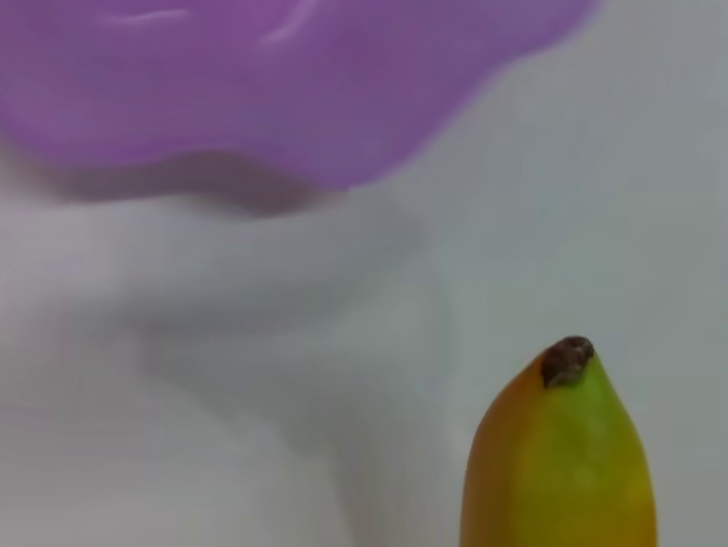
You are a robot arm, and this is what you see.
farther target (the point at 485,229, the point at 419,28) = The point at 485,229
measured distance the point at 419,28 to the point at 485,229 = 7.6 cm
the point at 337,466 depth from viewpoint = 27.6 cm
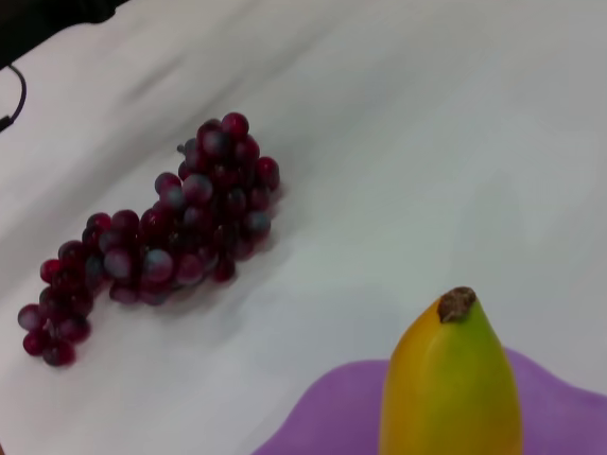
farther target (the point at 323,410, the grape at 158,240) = The grape at 158,240
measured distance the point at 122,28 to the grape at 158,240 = 36.0 cm
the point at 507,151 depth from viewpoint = 44.2 cm
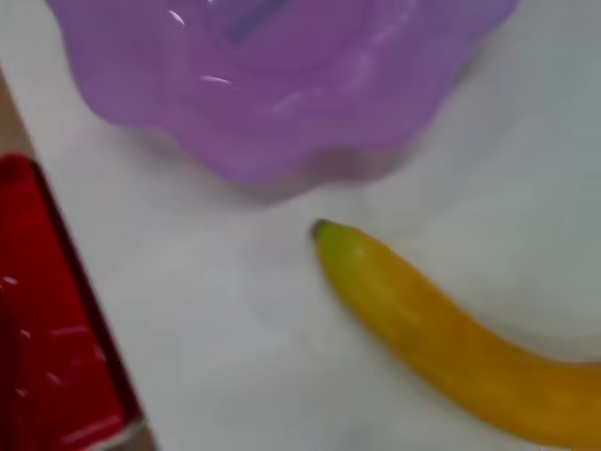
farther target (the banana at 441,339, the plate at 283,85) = The plate
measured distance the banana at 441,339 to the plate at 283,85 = 16.0 cm
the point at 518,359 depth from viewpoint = 26.3 cm
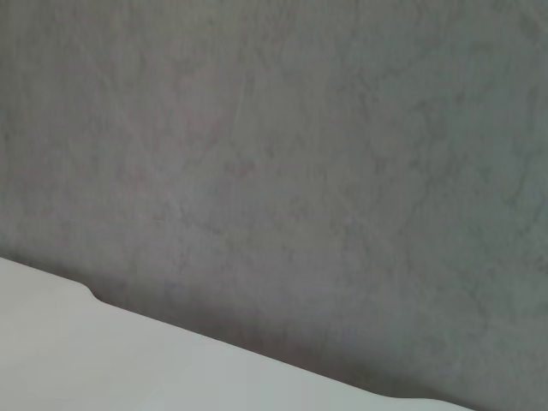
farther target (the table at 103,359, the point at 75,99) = The point at 75,99
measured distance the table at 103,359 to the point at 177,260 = 12.9 cm
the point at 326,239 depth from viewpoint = 48.5 cm
